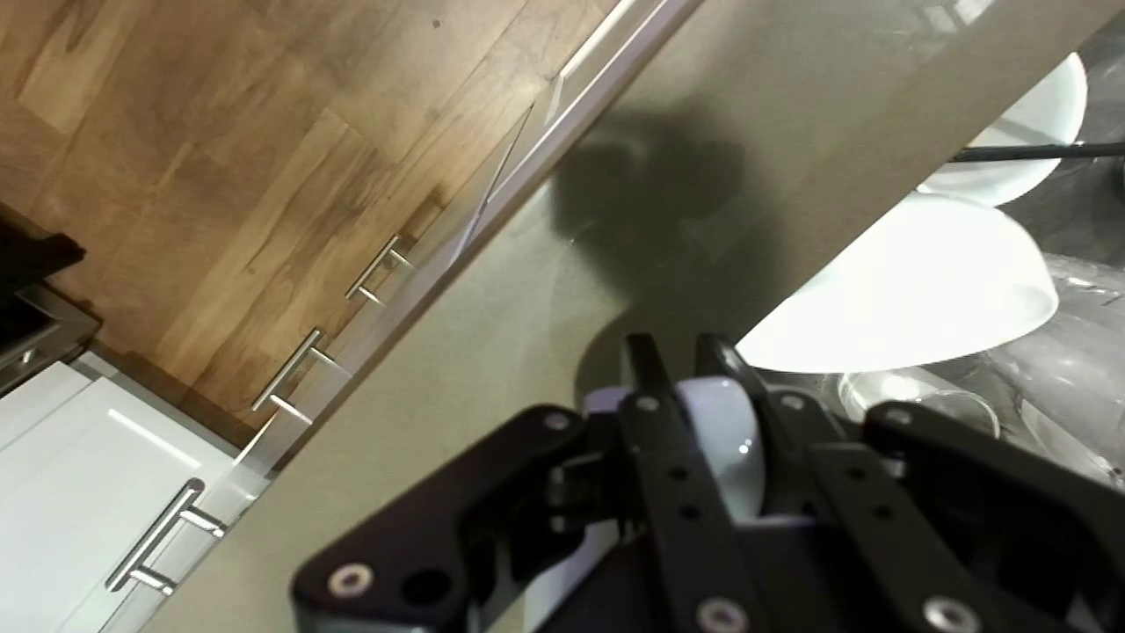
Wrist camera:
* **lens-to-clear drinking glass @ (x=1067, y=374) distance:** 324 millimetres.
